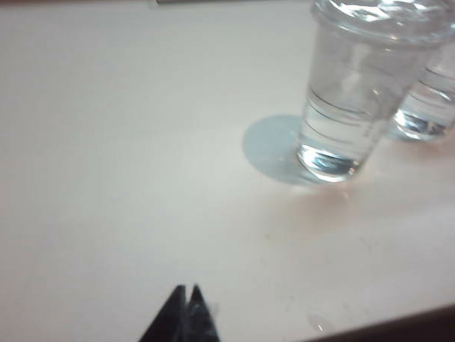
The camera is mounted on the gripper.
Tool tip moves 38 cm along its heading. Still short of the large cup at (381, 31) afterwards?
no
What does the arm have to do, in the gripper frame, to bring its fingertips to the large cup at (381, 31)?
right 10.7 cm, up 4.7 cm and forward 16.3 cm
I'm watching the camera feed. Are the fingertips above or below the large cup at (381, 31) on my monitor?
below
